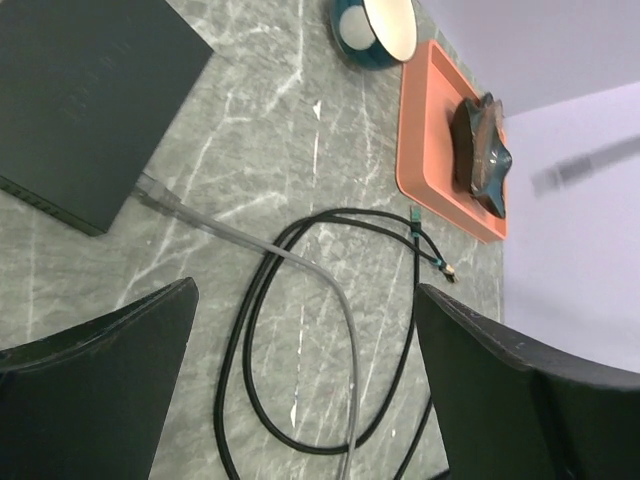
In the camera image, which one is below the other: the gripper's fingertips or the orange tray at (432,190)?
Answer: the gripper's fingertips
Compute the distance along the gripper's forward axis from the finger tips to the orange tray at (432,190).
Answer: 30 cm
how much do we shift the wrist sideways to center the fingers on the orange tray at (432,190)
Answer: right by 15 cm
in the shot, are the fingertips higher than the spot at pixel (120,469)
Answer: yes
